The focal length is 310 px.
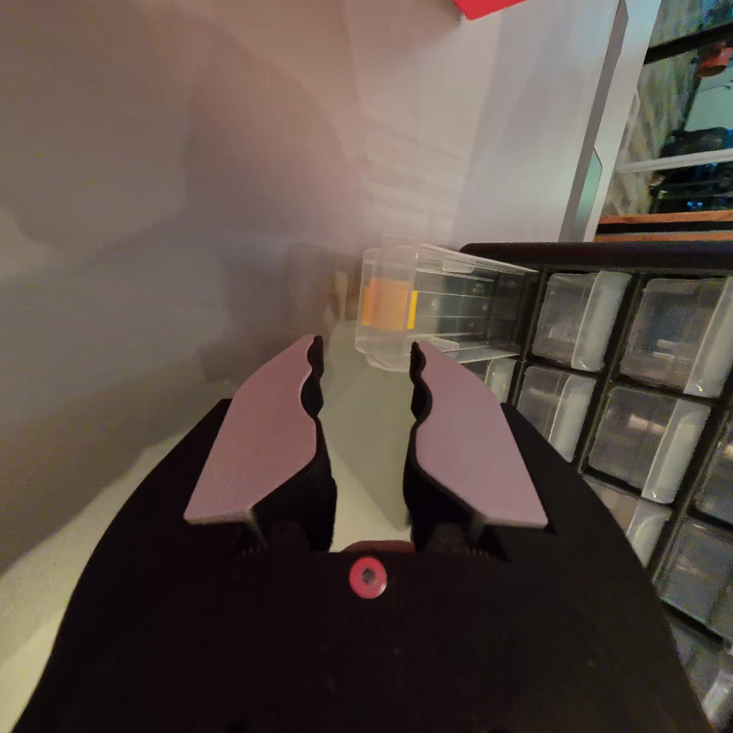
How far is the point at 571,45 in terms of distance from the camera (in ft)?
0.908

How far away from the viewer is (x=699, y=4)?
330.9 cm

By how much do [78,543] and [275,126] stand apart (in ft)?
0.565

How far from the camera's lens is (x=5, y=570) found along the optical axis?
0.098 metres

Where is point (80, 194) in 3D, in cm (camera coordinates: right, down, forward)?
(-8.2, -4.9, 8.9)

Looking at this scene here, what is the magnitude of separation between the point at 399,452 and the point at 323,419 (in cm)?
9.4

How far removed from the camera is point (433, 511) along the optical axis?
69mm

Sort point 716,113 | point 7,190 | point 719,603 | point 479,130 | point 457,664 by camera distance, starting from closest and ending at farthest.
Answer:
point 457,664
point 7,190
point 719,603
point 479,130
point 716,113

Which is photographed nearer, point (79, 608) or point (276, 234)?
point (79, 608)

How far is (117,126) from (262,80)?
2.14 inches

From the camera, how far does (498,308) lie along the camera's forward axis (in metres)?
0.210

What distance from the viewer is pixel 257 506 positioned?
2.48 inches

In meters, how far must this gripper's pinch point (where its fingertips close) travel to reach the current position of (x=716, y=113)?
7.144

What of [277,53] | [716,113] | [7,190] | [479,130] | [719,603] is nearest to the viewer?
[7,190]

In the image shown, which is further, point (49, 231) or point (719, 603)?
point (719, 603)

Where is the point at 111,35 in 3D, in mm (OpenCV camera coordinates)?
(-70, -91, 84)

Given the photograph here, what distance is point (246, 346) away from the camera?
136 millimetres

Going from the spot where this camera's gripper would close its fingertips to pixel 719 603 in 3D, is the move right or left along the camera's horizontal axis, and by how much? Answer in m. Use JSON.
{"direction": "right", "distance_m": 0.177}

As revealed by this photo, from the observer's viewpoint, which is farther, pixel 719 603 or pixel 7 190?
pixel 719 603

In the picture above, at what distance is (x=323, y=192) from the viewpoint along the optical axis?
0.142 metres

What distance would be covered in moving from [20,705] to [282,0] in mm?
270

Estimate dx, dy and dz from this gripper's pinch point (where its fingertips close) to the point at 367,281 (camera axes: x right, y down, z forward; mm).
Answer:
(0, -30, 3)

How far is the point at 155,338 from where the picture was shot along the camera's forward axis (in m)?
0.111

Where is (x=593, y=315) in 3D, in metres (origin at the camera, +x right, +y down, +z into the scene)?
(0.126, -0.028, 0.170)

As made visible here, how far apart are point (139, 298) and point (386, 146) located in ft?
0.458

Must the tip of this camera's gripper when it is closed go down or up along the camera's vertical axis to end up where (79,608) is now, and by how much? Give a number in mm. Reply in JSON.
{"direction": "down", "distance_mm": 48}

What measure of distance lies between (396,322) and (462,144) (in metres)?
0.154
